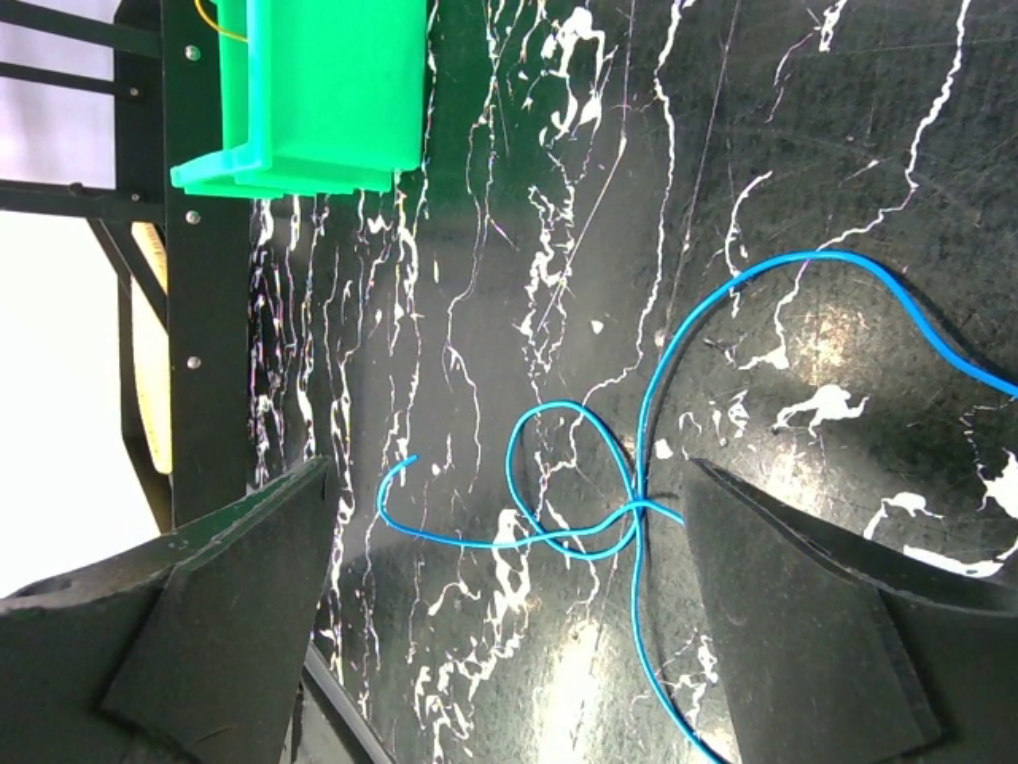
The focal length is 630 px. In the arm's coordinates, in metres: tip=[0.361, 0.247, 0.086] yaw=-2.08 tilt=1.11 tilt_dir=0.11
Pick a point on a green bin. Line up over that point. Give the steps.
Green bin: pixel (323, 86)
Going straight down, the gripper lands at: (684, 441)
Offset right in the picture ~ -0.128 m
Offset up in the picture ~ 0.136 m
Picture right, in the arm's axes = (cos(yaw), sin(yaw)) = (cos(-2.08), sin(-2.08)) = (-0.487, -0.873)
Picture up, in the arm's axes = (-sin(yaw), cos(yaw)) = (0.873, -0.487)
Move = offset right * picture right + offset up * picture up = -0.128 * (-0.487, -0.873) + 0.136 * (0.873, -0.487) = (0.181, 0.046) m
Goal = tip + move = (0.361, 0.247) + (0.181, 0.046) = (0.542, 0.293) m
Distance to move = sqrt(0.181**2 + 0.046**2) = 0.187 m
Lined up before moving (within 0.02 m)? 0.187 >= 0.02, so no
